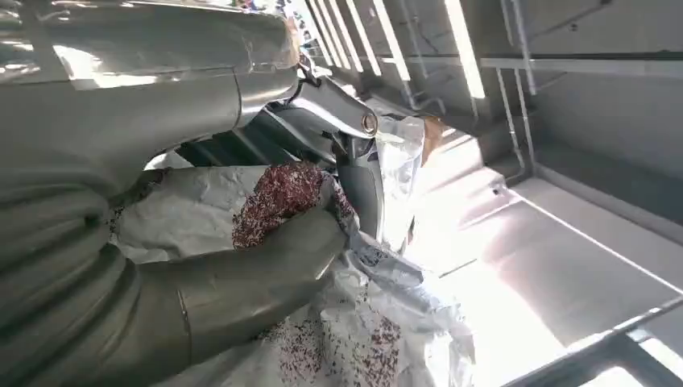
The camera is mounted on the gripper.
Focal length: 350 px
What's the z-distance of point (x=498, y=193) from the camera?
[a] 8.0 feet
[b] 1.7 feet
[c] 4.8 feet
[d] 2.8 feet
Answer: [a] 8.0 feet
